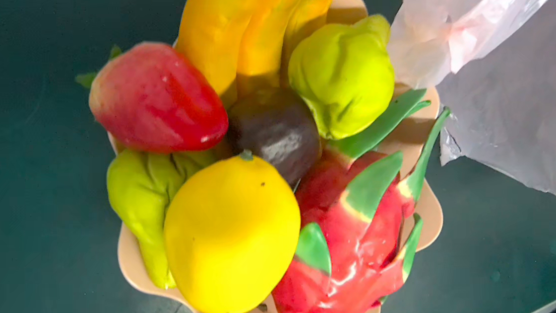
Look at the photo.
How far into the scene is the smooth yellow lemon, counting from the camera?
About 15.3 centimetres from the camera.
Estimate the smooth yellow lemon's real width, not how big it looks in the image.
Maybe 7.3 centimetres.
